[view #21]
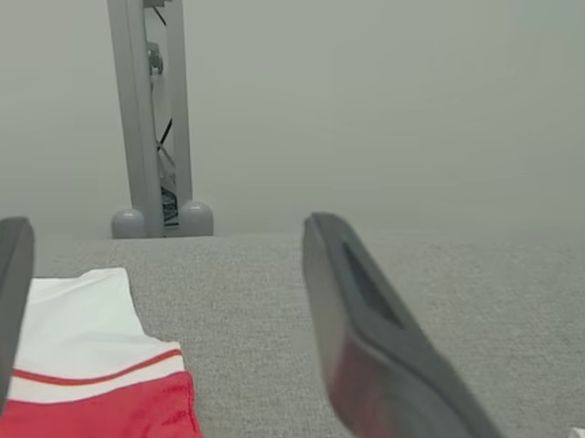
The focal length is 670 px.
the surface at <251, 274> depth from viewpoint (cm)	41.7
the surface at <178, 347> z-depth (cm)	31.3
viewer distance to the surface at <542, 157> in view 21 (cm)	78.8
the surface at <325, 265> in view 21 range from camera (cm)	9.8
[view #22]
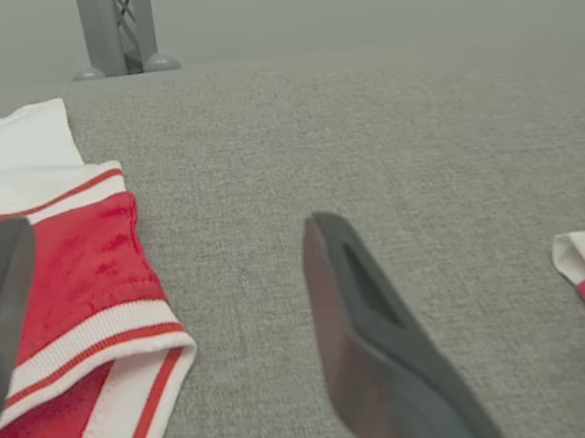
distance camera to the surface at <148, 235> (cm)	24.6
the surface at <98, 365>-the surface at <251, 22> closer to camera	surface at <98, 365>
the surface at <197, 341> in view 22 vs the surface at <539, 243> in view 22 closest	surface at <197, 341> in view 22
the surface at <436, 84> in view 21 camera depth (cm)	73.3
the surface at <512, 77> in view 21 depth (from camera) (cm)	73.9
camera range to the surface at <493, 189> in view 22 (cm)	27.1
